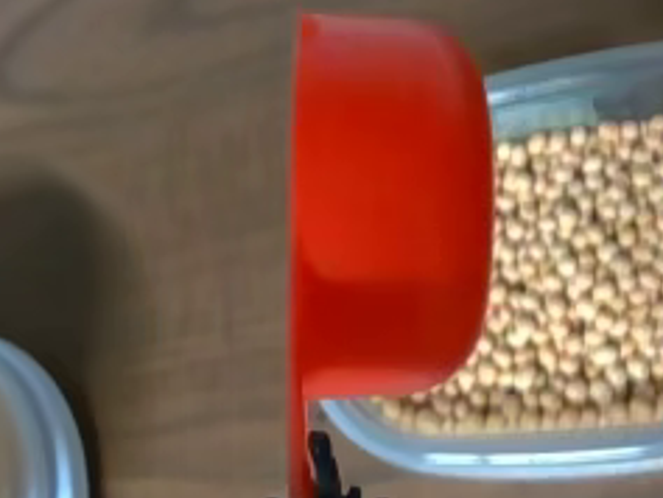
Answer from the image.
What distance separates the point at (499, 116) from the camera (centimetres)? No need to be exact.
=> roughly 29 cm
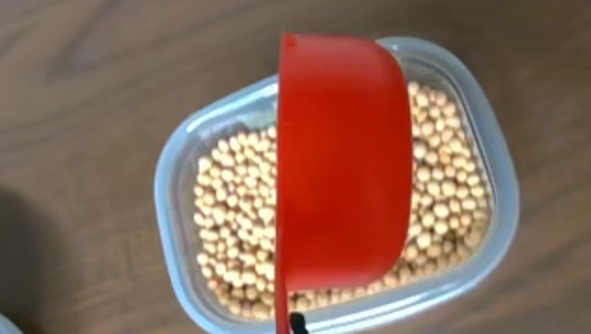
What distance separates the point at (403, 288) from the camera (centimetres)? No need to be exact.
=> roughly 25 cm
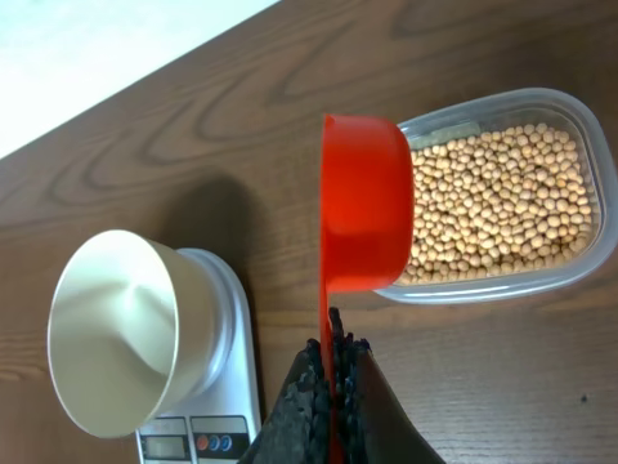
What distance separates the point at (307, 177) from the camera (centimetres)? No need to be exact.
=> roughly 39 cm
